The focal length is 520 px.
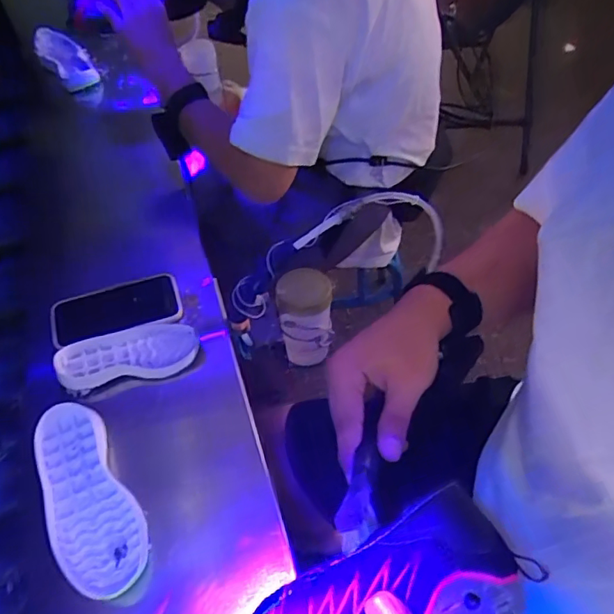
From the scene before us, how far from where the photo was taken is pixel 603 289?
31.2 cm

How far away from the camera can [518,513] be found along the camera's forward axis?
0.412 m

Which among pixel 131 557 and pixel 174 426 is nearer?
pixel 131 557

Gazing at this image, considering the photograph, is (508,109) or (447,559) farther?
(508,109)

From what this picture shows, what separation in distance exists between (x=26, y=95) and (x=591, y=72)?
186.5 centimetres

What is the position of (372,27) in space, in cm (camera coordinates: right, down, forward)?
(7.8, -33.6, 63.2)

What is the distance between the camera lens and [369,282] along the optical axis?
1055 mm

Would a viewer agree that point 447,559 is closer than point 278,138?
Yes

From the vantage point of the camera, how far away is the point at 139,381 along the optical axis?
61.0 centimetres

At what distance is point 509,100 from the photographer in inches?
71.52

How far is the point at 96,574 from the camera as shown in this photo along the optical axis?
1.541ft

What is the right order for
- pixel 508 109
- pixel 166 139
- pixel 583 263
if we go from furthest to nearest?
pixel 508 109 > pixel 166 139 > pixel 583 263

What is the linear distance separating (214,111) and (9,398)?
45.8 centimetres

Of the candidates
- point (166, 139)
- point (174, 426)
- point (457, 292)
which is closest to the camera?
point (457, 292)

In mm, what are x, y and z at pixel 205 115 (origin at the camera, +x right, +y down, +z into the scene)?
(-139, -264, 721)

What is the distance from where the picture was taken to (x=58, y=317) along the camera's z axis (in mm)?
671

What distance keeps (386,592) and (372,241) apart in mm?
718

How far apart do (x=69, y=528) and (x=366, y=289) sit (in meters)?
0.710

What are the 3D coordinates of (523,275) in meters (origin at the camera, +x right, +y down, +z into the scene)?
(0.196, -0.029, 0.474)

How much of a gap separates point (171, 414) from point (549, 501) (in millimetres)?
920

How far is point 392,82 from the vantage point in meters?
0.690

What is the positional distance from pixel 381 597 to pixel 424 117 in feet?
2.184

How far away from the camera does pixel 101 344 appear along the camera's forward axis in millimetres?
619
